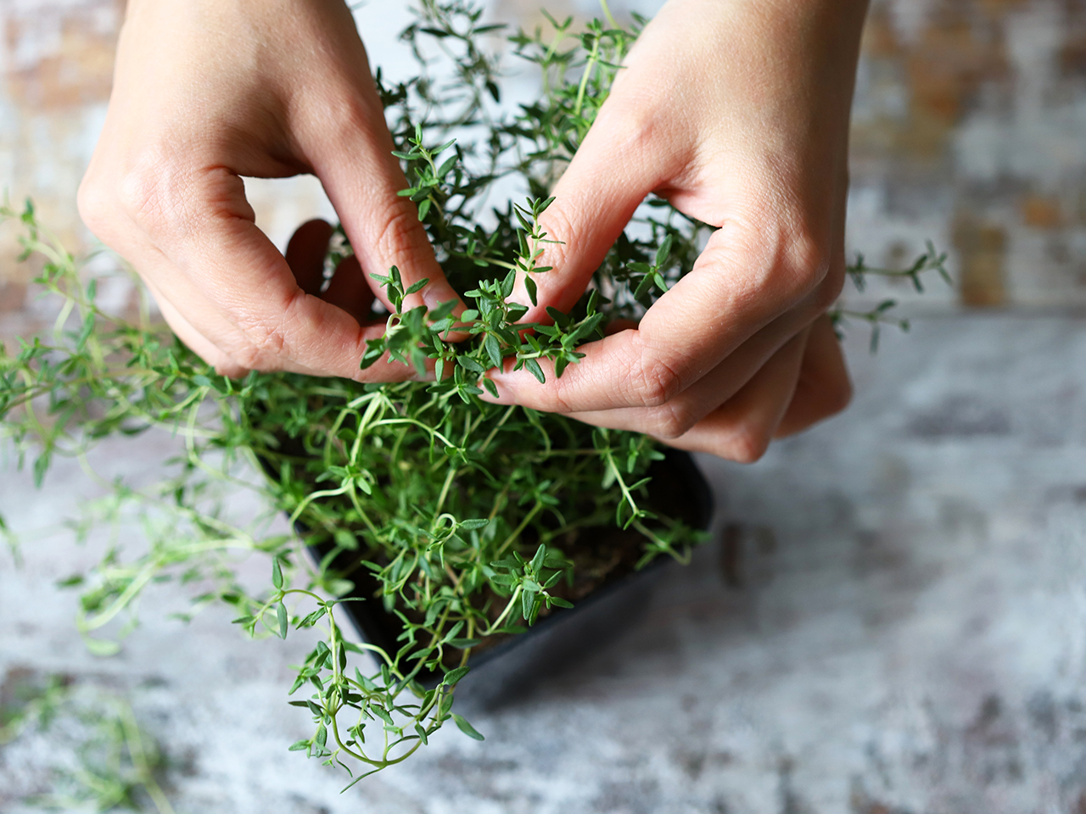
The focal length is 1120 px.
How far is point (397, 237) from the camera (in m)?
0.230
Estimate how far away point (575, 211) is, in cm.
22.2
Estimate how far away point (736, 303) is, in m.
0.222
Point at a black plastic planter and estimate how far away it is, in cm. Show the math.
Position in the image: (665, 495)
Edges: (375, 644), (710, 511)
Size in the image = sqrt((710 - 375)^2 + (644 - 511)^2) = 360 px
Real size ≈ 10.0 cm
Depth = focal length * real size / size in the image = 1120 * 10.0 / 360 = 31.1 cm
